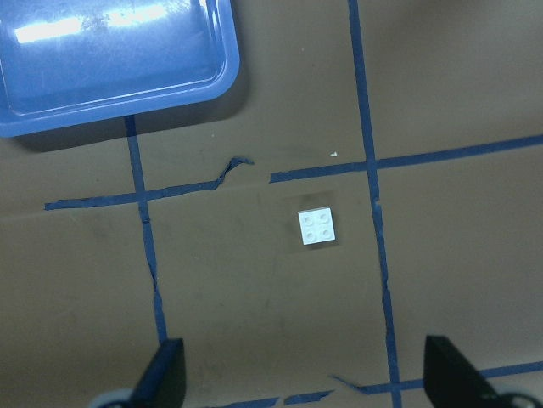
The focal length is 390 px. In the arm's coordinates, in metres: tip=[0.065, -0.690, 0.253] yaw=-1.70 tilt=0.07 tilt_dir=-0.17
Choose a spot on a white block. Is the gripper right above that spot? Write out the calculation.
White block: at (316, 221)
Going straight down, the gripper lands at: (285, 254)
Offset right in the picture ≈ 0.030 m
Offset up in the picture ≈ 0.036 m
Picture right, in the arm's axes = (cos(yaw), sin(yaw)) = (cos(-1.70), sin(-1.70)) = (-0.129, -0.992)
Picture up, in the arm's axes = (-sin(yaw), cos(yaw)) = (0.992, -0.129)
Move = offset right × picture right + offset up × picture up = 0.030 × (-0.129, -0.992) + 0.036 × (0.992, -0.129) = (0.032, -0.034) m
Goal = tip + move = (0.065, -0.690) + (0.032, -0.034) = (0.097, -0.724) m
Length of the move = √(0.032² + (-0.034)²) = 0.047 m
Lined up (within 0.02 m)? 0.047 ≥ 0.02, so no
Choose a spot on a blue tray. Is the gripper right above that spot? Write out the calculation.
Blue tray: at (83, 61)
Going straight down, the gripper lands at: (285, 254)
Offset right in the picture ≈ -0.201 m
Offset up in the picture ≈ 0.200 m
Picture right, in the arm's axes = (cos(yaw), sin(yaw)) = (cos(-1.70), sin(-1.70)) = (-0.129, -0.992)
Picture up, in the arm's axes = (-sin(yaw), cos(yaw)) = (0.992, -0.129)
Move = offset right × picture right + offset up × picture up = -0.201 × (-0.129, -0.992) + 0.200 × (0.992, -0.129) = (0.224, 0.174) m
Goal = tip + move = (0.065, -0.690) + (0.224, 0.174) = (0.289, -0.516) m
Length of the move = √(0.224² + 0.174²) = 0.284 m
Lined up (within 0.02 m)? 0.284 ≥ 0.02, so no
